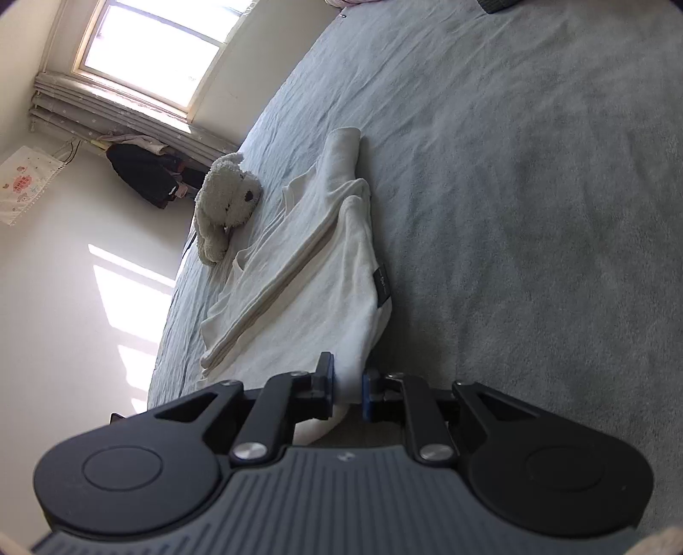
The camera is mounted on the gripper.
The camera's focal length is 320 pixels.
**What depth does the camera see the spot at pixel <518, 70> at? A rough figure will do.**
That's 15 cm.

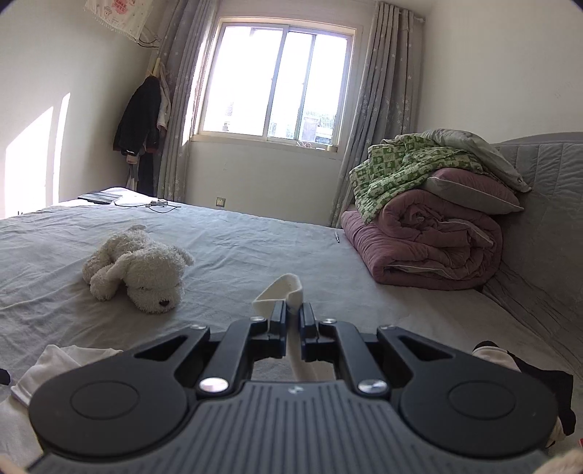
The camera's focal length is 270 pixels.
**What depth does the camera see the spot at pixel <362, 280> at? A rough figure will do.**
That's 77 cm.

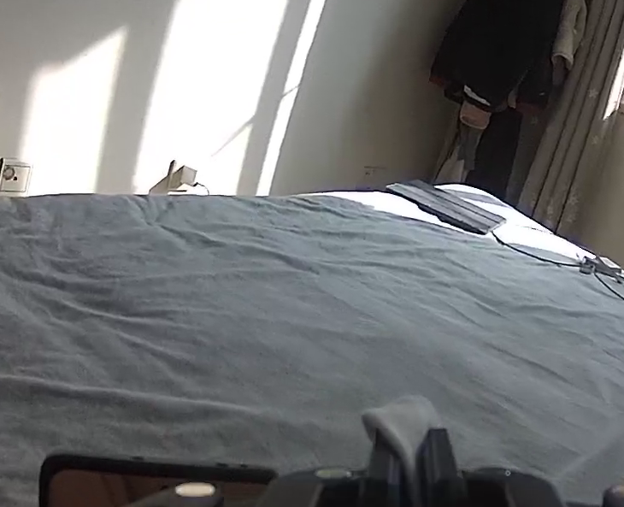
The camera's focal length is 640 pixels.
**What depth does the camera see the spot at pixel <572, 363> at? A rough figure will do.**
That's 73 cm.

